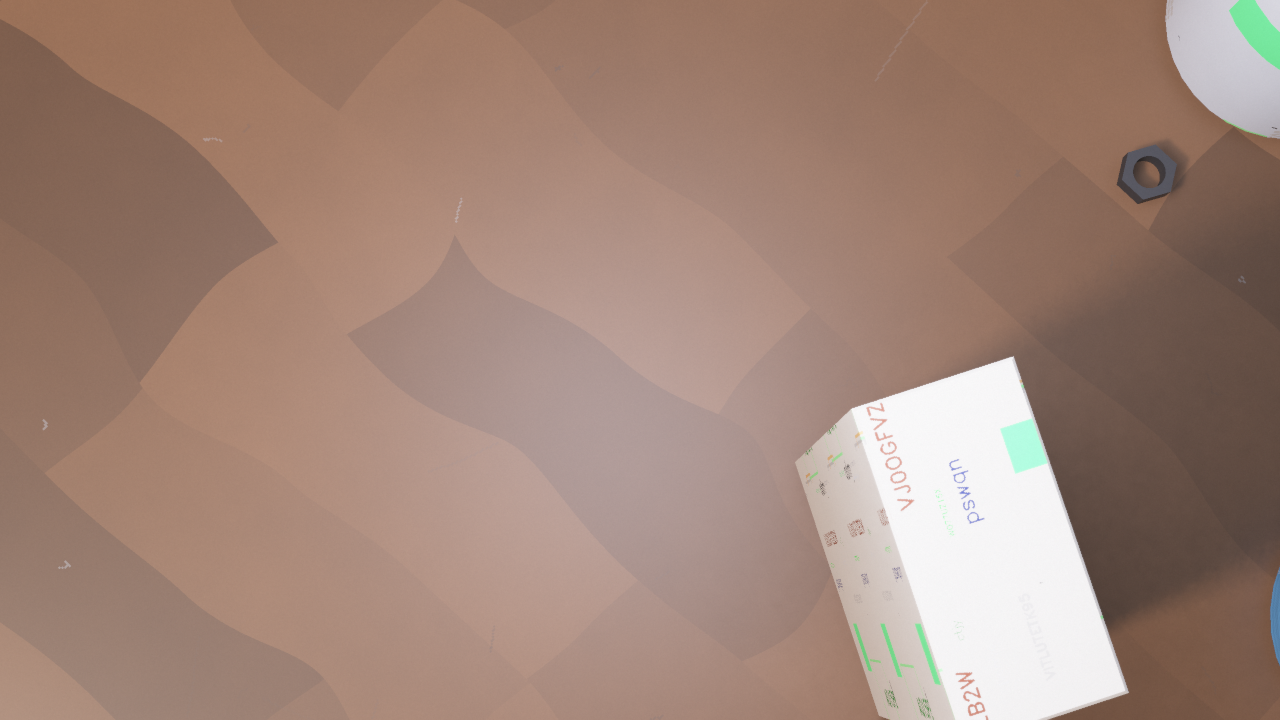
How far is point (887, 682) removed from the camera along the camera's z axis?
681mm

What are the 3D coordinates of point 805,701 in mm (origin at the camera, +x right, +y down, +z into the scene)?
(52, 108, 740)

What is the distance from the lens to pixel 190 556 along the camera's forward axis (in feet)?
2.442

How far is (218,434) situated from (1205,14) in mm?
334

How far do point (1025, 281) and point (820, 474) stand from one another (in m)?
0.119

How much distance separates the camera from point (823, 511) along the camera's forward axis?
70.7cm

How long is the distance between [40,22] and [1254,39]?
383 mm

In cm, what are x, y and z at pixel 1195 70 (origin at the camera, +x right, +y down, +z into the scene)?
(17.6, -9.2, 74.2)

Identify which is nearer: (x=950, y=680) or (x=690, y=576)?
(x=950, y=680)

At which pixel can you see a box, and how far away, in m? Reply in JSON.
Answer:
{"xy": [958, 555], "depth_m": 0.557}

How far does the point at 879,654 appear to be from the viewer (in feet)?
2.225

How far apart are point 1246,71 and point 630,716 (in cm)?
27.5

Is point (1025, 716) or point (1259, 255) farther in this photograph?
point (1259, 255)

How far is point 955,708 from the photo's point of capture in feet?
1.815

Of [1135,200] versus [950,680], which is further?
[1135,200]

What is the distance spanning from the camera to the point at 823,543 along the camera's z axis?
74.0 centimetres

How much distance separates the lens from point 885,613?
62.9cm

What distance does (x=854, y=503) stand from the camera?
61.9 centimetres
